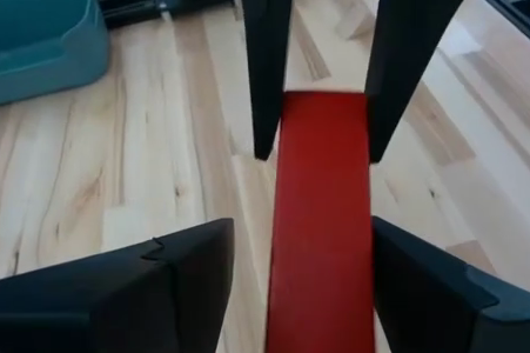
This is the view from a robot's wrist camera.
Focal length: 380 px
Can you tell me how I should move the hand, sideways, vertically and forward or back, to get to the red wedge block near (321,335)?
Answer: right by 0.3 cm / down by 0.8 cm / back by 3.0 cm
